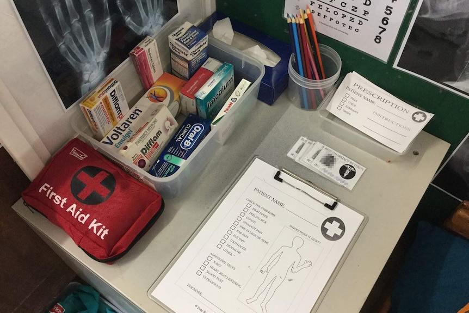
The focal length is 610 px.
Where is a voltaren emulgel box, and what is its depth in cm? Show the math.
Position in the image: (145, 110)
Edge pixels: (105, 143), (181, 79)
Apparent size = √((181 − 105)² + (143 − 79)²) = 99 px
True size ≈ 17.9 cm
Depth = focal length × true size / apparent size = 610 × 17.9 / 99 = 110.3 cm
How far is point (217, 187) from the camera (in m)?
1.090
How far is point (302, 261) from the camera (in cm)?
101.2
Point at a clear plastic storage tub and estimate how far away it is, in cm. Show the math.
Position in the image: (210, 140)
Edge pixels: (130, 172), (264, 71)
Apparent size = √((264 − 130)² + (172 − 71)²) = 168 px
True size ≈ 30.0 cm
Depth = focal length × true size / apparent size = 610 × 30.0 / 168 = 108.9 cm
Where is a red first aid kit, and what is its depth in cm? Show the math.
Position in the image: (93, 201)
Edge pixels: (41, 171), (144, 232)
Apparent size = √((144 − 41)² + (232 − 171)²) = 120 px
True size ≈ 19.8 cm
Depth = focal length × true size / apparent size = 610 × 19.8 / 120 = 100.7 cm
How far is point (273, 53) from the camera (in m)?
1.185
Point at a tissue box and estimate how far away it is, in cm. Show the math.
Position in the image: (271, 73)
Edge pixels: (217, 11), (285, 87)
Apparent size = √((285 − 217)² + (87 − 11)²) = 102 px
True size ≈ 19.7 cm
Depth = focal length × true size / apparent size = 610 × 19.7 / 102 = 117.8 cm
